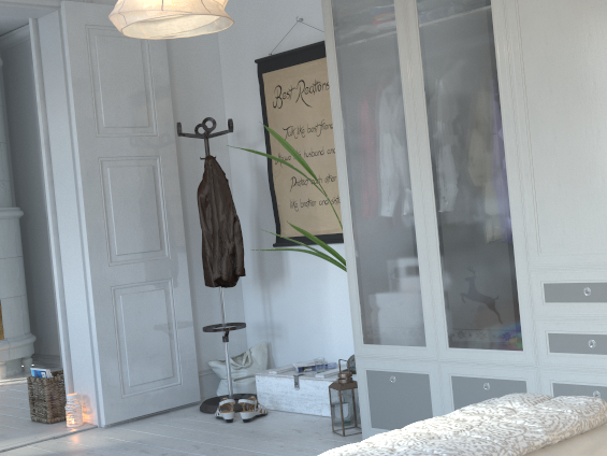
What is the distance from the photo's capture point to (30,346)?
7.69m

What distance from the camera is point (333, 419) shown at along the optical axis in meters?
4.61

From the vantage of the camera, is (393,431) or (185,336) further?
(185,336)

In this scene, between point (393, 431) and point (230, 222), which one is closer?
point (393, 431)

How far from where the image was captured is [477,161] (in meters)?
6.36

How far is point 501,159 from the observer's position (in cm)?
642

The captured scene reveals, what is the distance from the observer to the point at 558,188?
3.56m

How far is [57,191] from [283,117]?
4.49ft

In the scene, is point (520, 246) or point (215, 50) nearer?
point (520, 246)

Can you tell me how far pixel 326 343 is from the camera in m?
5.54

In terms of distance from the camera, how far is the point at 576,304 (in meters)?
3.54

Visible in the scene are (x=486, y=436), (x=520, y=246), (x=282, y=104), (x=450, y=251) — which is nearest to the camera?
(x=486, y=436)

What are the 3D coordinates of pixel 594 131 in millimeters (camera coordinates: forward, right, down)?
(3441, 1046, -346)

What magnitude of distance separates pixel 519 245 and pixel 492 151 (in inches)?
105

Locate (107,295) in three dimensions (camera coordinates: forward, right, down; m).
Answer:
(5.25, -1.08, 0.37)

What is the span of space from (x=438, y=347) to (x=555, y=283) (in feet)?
2.08

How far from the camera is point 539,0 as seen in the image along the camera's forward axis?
3.56m

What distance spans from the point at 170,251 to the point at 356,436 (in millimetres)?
1705

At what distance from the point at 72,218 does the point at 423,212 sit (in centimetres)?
220

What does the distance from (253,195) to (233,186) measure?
0.62 ft

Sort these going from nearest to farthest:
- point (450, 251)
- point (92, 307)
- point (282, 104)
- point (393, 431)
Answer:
point (393, 431), point (92, 307), point (282, 104), point (450, 251)

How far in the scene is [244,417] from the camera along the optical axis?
502cm

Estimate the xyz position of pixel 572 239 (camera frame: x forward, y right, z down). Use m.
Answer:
(3.54, 0.99, 0.04)
